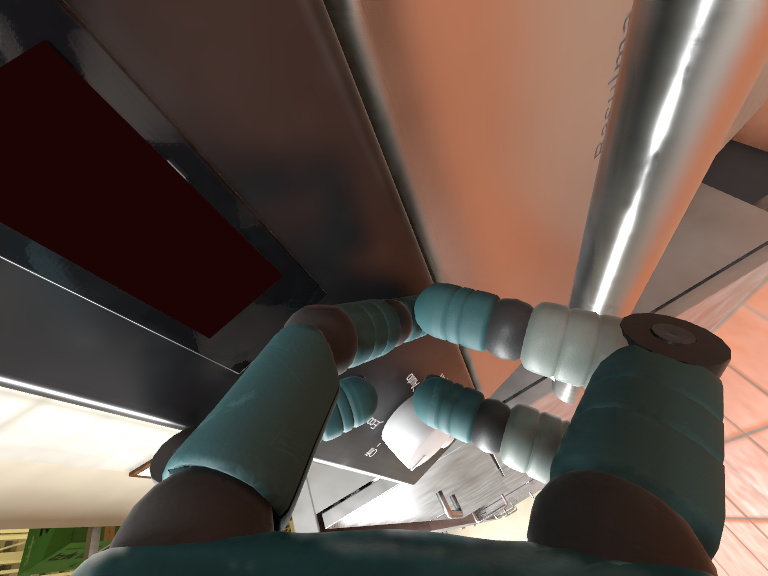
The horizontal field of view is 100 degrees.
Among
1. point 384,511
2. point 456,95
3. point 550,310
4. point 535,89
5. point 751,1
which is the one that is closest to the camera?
point 751,1

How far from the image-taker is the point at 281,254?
82mm

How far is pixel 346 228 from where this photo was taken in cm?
9.1

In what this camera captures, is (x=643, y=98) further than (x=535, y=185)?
No

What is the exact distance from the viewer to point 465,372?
0.217 m

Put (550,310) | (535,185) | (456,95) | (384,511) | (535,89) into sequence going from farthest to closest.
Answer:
(384,511)
(535,185)
(535,89)
(456,95)
(550,310)

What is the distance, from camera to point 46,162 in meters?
0.049

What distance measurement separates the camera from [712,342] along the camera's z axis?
0.063 m

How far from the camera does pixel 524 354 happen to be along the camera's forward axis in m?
0.076

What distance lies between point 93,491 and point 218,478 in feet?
6.308

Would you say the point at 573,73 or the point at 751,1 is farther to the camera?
the point at 573,73

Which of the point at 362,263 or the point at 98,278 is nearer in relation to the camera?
the point at 98,278

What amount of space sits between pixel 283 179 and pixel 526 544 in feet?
0.249

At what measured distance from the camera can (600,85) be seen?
0.141 metres

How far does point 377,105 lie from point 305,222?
36mm

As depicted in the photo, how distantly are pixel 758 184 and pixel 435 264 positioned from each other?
2.034 ft

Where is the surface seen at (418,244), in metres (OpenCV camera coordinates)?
(0.014, -0.017, 0.129)

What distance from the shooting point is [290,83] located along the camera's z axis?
6.4 centimetres

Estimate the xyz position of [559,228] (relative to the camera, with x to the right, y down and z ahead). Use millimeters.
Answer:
(107, -36, 196)

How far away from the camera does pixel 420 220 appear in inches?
4.58

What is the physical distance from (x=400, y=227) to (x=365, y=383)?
0.054 meters

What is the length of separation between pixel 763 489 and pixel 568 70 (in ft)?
4.524

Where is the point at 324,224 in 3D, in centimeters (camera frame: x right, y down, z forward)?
(-1.6, -1.7, 8.6)
